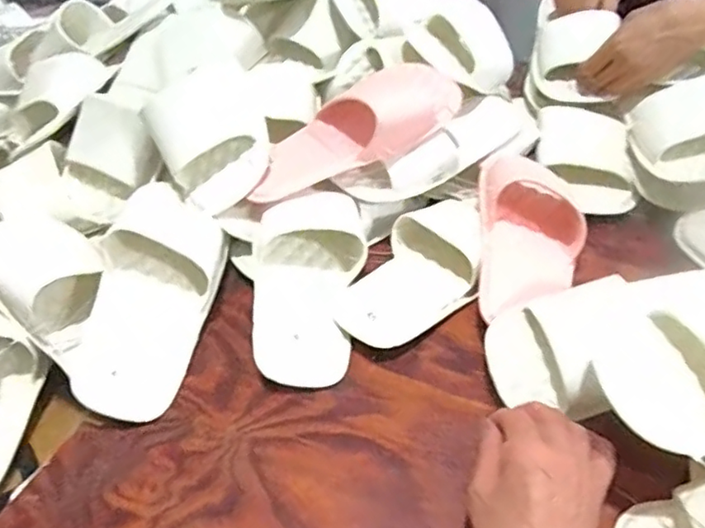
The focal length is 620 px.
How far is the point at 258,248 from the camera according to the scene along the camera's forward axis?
1.864 feet

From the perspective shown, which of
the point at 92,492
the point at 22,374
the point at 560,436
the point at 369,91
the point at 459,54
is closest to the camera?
the point at 560,436

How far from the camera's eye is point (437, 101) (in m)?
0.598

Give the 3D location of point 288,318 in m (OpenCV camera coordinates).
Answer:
(-0.053, 0.045, 0.516)

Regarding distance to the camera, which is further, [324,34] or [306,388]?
[324,34]

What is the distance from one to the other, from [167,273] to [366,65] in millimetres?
318

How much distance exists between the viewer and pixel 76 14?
794mm

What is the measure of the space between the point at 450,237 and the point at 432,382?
147mm

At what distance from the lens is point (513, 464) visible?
0.356 m

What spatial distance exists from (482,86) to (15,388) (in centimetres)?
55.2

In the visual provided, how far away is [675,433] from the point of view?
0.366 m

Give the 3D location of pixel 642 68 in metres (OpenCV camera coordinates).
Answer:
(0.320, -0.216, 0.681)

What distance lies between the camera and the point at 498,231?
1.872 ft

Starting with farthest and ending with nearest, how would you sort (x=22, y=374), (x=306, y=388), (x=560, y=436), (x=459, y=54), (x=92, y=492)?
(x=459, y=54) → (x=22, y=374) → (x=306, y=388) → (x=92, y=492) → (x=560, y=436)

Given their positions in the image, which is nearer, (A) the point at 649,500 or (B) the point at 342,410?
(A) the point at 649,500

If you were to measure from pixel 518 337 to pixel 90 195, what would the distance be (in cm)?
45.1

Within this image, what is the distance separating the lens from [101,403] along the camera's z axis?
1.537 ft

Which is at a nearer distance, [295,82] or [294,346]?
[294,346]

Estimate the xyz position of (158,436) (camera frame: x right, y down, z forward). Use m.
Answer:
(-0.147, 0.130, 0.466)

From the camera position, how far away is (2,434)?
0.509 meters

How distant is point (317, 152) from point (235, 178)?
0.272 feet

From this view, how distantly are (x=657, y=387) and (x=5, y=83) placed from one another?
31.05 inches

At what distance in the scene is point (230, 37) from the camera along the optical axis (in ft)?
2.260
